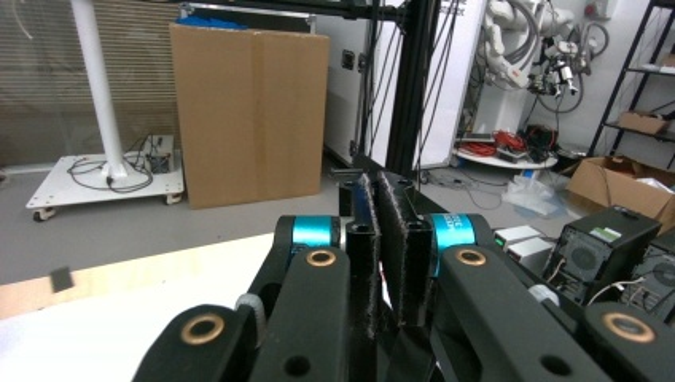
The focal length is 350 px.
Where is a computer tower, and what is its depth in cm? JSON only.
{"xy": [604, 241], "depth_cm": 119.1}
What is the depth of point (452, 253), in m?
0.069
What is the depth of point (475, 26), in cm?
213.6
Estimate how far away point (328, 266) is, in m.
0.067
